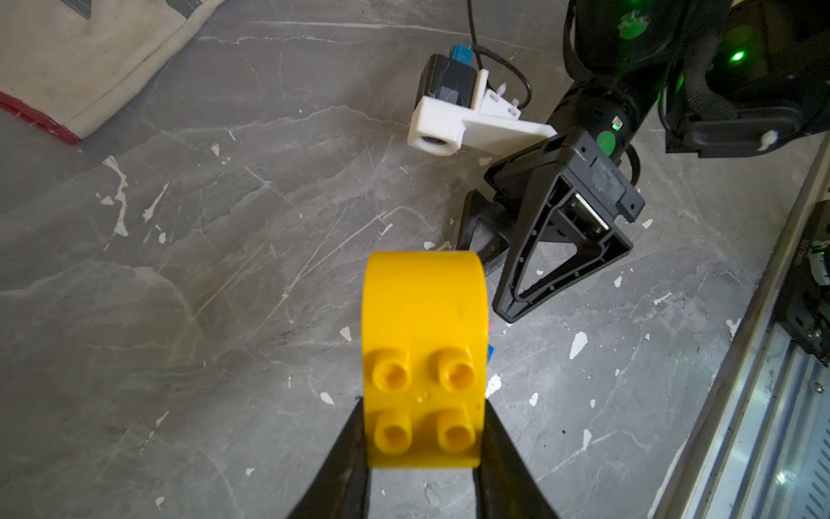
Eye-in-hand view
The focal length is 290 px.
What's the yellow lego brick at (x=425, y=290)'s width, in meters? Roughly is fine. 0.03 meters
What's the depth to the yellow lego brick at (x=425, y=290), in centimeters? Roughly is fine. 8 centimeters
